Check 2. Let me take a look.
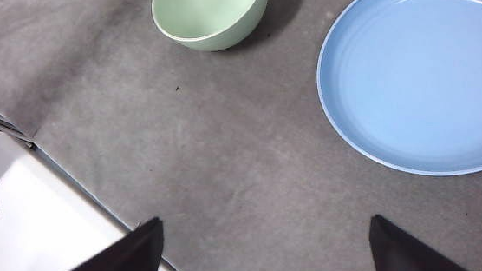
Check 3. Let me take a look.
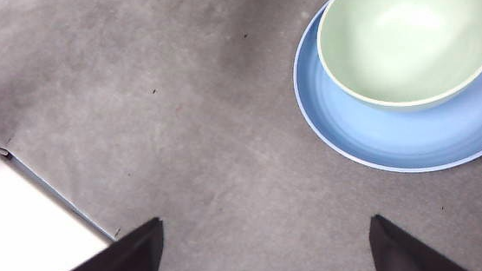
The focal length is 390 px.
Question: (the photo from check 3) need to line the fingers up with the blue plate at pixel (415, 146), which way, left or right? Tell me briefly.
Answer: Right, as far as I can tell.

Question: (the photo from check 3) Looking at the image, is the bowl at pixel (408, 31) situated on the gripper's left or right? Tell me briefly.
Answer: For the bowl at pixel (408, 31), it's right.

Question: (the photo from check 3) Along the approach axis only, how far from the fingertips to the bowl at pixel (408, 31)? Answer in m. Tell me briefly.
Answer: About 0.274 meters.

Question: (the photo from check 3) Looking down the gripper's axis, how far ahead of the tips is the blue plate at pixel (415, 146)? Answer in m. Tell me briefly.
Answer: The blue plate at pixel (415, 146): 0.199 meters.

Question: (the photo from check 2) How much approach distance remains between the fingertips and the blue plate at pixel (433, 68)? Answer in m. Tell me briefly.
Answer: About 0.245 meters.

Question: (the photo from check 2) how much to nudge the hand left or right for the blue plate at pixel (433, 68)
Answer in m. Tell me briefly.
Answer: 0.149 meters to the right, more or less.

